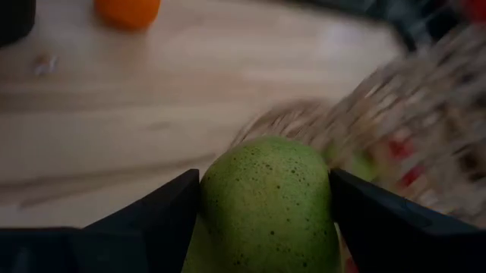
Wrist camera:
Input: Is the fingertip distance to the speckled green pear shorter than 60 millimeters?
Output: yes
